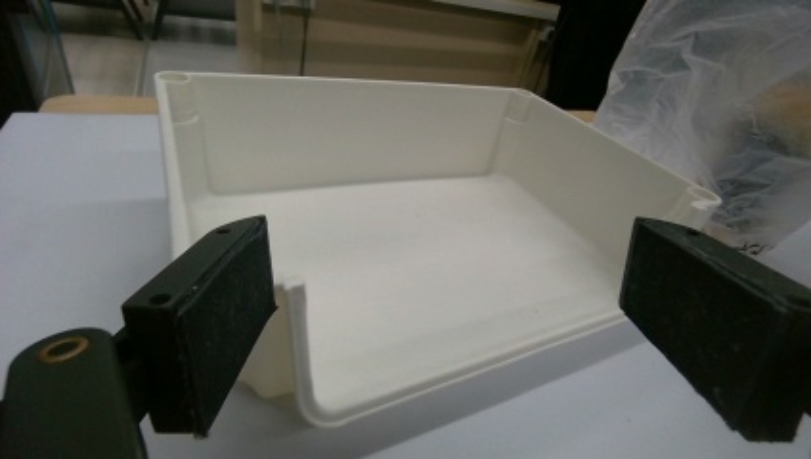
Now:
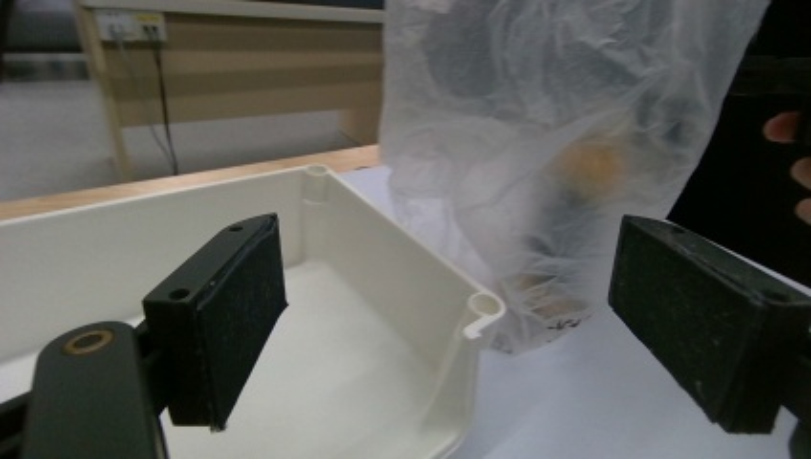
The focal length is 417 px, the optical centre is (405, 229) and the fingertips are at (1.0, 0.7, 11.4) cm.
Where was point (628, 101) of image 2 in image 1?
out of view
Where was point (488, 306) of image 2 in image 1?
[706, 196]
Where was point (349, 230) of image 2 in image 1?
[546, 145]
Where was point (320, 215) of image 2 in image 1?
[517, 133]
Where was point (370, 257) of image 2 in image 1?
[565, 168]
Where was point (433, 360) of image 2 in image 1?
[618, 258]
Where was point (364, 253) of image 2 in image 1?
[559, 165]
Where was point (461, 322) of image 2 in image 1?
[682, 202]
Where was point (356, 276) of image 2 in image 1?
[543, 187]
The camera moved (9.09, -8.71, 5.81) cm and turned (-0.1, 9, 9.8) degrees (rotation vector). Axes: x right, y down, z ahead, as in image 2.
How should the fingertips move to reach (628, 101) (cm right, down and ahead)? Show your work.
Match in image 1: out of view, so can't triangulate
Depth ~ 14.1 cm
Right of the camera = (x - centre x) * depth / focal length = (628 - 405) * 14.1 / 417 = 7.5 cm
Down from the camera = (y - centre y) * depth / focal length = (101 - 229) * 14.1 / 417 = -4.3 cm
Offset = (right, down, depth) - fingertips = (7.5, -4.3, 14.1) - (1.0, 0.7, 11.4) = (6.5, -5.0, 2.7) cm
Between the fingers? no
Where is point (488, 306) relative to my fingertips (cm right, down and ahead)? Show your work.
Match in image 1: (706, 196)
Lens distortion: small
Corrected for the turn = (706, 196) rotated by (0.1, -9, -9.8) degrees = (607, 157)
Parallax in y = 157 - 306 = -149 px
Pixels from centre = 157 - 229 = -72 px
Depth = (focal length * move down - pixels from centre * move ahead) / parallax = (417 * (-8.71) - (-72) * 5.81) / (-149) = (-3632.07 - (-418.32)) / (-149) = -3213.75 / (-149) = 21.6 cm
Right of the camera = (x - centre x) * depth / focal length = (488 - 405) * 21.6 / 417 = 4.3 cm
Down from the camera = (y - centre y) * depth / focal length = (306 - 229) * 21.6 / 417 = 4.0 cm
Offset = (right, down, depth) - fingertips = (4.3, 4.0, 21.6) - (1.0, 0.7, 11.4) = (3.3, 3.3, 10.2) cm
Between the fingers? no
